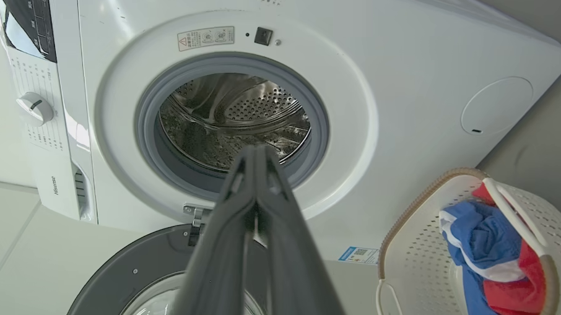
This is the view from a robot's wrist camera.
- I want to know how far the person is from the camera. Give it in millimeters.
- person not found
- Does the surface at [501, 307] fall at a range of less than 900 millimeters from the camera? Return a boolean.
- true
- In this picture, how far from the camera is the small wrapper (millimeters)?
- can't see any small wrapper
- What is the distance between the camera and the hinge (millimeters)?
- about 657 millimeters
